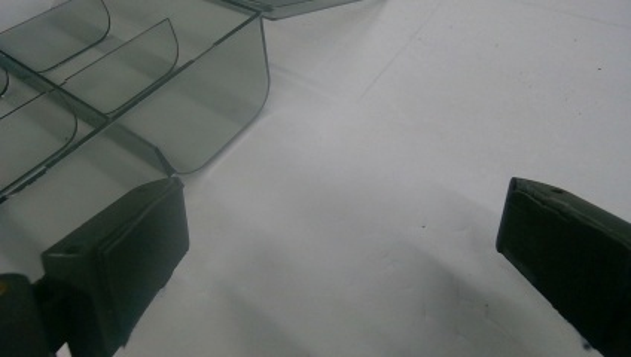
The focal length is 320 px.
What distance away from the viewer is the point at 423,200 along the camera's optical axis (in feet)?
0.404

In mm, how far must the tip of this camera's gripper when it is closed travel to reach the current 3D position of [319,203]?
14

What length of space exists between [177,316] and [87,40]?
0.584 ft

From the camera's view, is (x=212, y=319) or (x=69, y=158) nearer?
(x=212, y=319)

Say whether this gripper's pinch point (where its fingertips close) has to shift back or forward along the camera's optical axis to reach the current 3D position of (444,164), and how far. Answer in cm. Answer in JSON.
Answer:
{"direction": "forward", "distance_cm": 2.0}

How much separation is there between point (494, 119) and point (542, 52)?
0.066m

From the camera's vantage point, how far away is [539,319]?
99mm

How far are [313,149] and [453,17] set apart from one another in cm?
13.5

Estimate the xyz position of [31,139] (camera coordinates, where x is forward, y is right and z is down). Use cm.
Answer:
(14.5, -12.7, -1.8)

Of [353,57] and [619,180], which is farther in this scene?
[353,57]

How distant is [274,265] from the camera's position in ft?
0.359

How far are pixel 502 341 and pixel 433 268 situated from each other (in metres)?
0.027

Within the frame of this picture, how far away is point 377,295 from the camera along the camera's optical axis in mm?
103

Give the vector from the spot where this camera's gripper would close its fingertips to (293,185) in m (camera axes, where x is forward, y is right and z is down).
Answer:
(0.016, -0.017, -0.004)

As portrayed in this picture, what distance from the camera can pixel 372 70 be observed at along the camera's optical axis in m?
0.168

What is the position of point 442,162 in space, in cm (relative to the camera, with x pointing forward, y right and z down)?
(13.3, 5.3, -0.6)

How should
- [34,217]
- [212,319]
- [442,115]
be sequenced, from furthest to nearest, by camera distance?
[442,115] > [34,217] > [212,319]

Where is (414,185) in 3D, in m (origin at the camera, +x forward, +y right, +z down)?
(0.127, 0.039, 0.003)

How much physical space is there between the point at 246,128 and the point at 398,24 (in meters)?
0.116

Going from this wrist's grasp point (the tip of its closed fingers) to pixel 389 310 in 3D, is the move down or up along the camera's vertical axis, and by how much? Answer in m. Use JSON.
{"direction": "down", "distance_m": 0.035}

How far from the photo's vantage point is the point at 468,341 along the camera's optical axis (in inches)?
3.75

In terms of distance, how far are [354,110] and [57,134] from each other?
0.136m

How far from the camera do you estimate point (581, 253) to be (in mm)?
65

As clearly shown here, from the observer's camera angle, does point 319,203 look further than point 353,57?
No

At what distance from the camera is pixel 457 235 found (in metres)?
0.115

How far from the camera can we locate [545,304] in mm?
101

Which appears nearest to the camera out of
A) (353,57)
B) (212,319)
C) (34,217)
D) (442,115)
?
(212,319)
